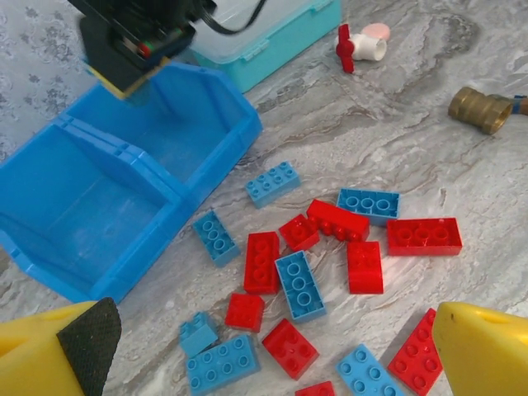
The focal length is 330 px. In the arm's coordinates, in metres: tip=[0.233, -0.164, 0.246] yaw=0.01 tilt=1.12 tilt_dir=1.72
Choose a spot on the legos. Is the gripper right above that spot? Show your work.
Legos: at (299, 285)
Where the gripper would land: below the image
Gap right in the image ≈ -0.033 m
Gap up in the image ≈ 0.099 m
Image right, in the arm's axes = (cos(yaw), sin(yaw)) = (cos(0.01), sin(0.01)) = (1.000, 0.010)
Image up, in the arm's axes = (-sin(yaw), cos(yaw)) = (-0.010, 1.000)
Move = gap right × image right + gap up × image up = -0.033 × (1.000, 0.010) + 0.099 × (-0.010, 1.000) = (-0.034, 0.099) m
New position = tip + move = (0.233, -0.164) + (-0.034, 0.099) = (0.199, -0.065) m
Length of the move = √((-0.034)² + 0.099²) = 0.105 m
Lined up (within 0.02 m)? 0.105 ≥ 0.02, so no
